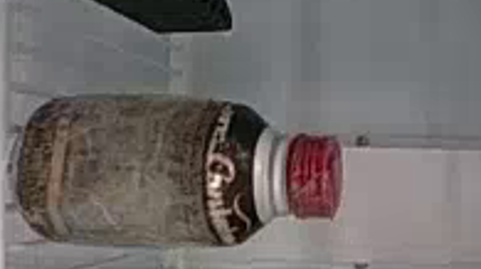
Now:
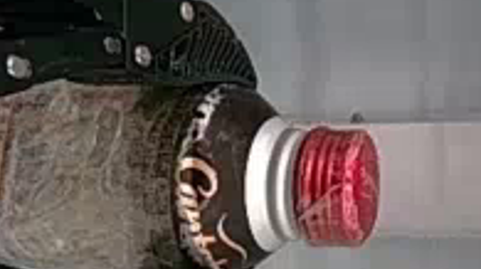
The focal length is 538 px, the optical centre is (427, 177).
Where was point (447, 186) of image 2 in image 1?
[462, 217]
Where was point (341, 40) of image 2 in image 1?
[351, 53]
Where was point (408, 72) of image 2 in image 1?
[423, 92]
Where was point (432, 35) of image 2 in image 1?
[451, 53]
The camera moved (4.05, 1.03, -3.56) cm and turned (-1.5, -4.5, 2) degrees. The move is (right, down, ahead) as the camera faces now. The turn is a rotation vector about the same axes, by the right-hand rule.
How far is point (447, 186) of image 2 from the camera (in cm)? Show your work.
Same point in image 1: (462, 217)
Lens distortion: small
With the camera's turn undone = (462, 217) rotated by (1.5, 4.5, -2) degrees = (506, 201)
Parallax in x = 506 - 447 = 59 px
Pixels from centre = 506 - 427 = 79 px
Depth = (focal length * move right - pixels from centre * move ahead) / parallax = (538 * 4.05 - 79 * (-3.56)) / 59 = (2178.9 - (-281.24)) / 59 = 2460.14 / 59 = 41.7 cm
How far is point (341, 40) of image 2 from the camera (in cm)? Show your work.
Same point in image 1: (351, 53)
Lens distortion: small
With the camera's turn undone = (351, 53) rotated by (1.5, 4.5, -2) degrees = (389, 41)
Parallax in x = 389 - 341 = 48 px
Pixels from centre = 389 - 427 = -38 px
Depth = (focal length * move right - pixels from centre * move ahead) / parallax = (538 * 4.05 - (-38) * (-3.56)) / 48 = (2178.9 - 135.28) / 48 = 2043.62 / 48 = 42.6 cm
